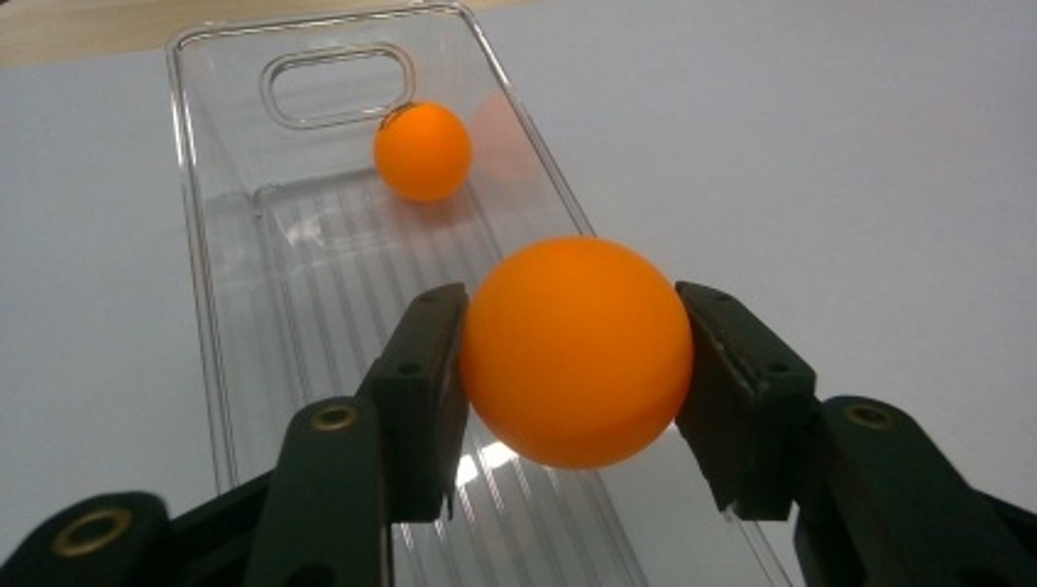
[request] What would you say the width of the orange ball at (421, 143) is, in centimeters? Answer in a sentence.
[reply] To grasp the orange ball at (421, 143), the gripper must open about 3.8cm.
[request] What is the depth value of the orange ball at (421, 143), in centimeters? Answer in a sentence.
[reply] The orange ball at (421, 143) sits 20.5cm from the camera.
